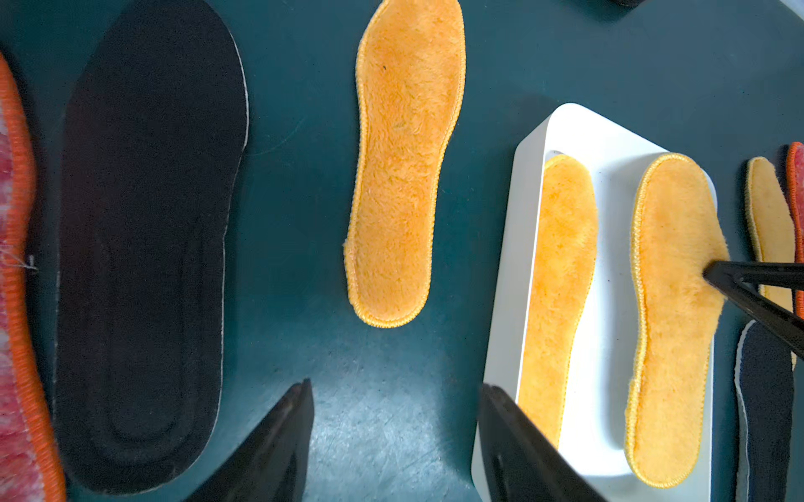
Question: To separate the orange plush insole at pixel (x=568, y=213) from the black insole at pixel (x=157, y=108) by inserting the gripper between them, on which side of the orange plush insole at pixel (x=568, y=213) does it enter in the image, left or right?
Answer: Left.

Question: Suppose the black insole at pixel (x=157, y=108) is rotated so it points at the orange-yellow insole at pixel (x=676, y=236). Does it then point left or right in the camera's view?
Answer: Right.

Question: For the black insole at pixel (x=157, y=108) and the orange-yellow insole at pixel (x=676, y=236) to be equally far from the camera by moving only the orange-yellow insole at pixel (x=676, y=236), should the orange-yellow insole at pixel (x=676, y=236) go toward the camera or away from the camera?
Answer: Toward the camera.

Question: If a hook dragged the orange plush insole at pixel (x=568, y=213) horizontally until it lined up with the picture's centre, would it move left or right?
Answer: Left.

